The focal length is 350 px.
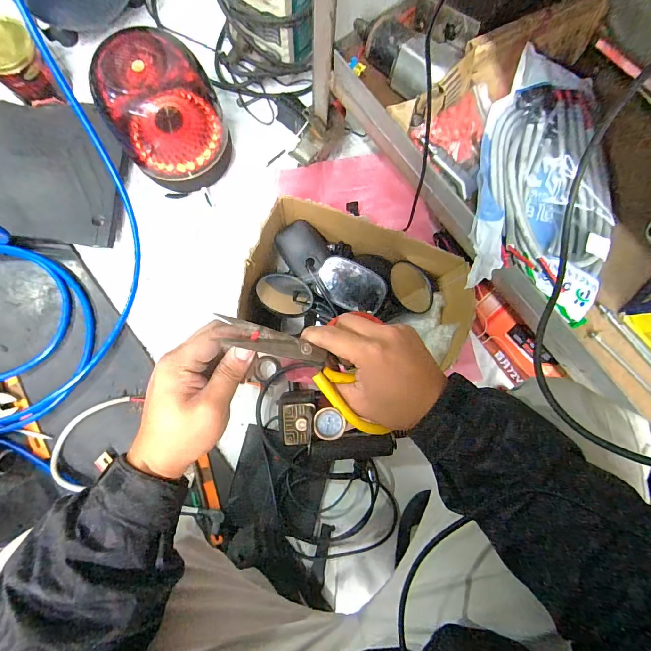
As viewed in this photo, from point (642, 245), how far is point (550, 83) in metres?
0.289

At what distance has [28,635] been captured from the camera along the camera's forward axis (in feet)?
0.763

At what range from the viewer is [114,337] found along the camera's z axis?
0.731 m

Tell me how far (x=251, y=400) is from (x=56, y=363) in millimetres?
404

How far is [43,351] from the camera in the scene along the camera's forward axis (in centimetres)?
72.3

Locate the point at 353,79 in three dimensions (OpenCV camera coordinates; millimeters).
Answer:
(42, -367, 529)

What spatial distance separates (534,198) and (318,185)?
412 millimetres

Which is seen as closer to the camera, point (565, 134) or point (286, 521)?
point (565, 134)

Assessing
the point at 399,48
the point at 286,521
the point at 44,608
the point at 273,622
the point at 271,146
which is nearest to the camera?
the point at 44,608

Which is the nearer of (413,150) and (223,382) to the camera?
(223,382)

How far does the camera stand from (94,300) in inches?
29.15

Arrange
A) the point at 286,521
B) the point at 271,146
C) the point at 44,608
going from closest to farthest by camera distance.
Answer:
1. the point at 44,608
2. the point at 286,521
3. the point at 271,146

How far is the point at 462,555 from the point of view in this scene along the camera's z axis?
0.375 metres

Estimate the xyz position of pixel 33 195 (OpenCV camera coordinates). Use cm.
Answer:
(-59.8, -26.7, 72.5)

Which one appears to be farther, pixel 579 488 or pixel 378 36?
pixel 378 36

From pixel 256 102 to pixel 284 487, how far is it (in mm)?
840

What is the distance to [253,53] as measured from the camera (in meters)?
0.781

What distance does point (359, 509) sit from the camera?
0.697 meters

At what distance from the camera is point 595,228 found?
20.15 inches

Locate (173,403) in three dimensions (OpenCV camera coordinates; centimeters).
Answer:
(-12.0, 6.2, 28.0)

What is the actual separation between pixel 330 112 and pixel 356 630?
31.59 inches

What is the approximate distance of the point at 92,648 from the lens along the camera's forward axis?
24.2 centimetres

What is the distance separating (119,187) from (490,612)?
85.5cm
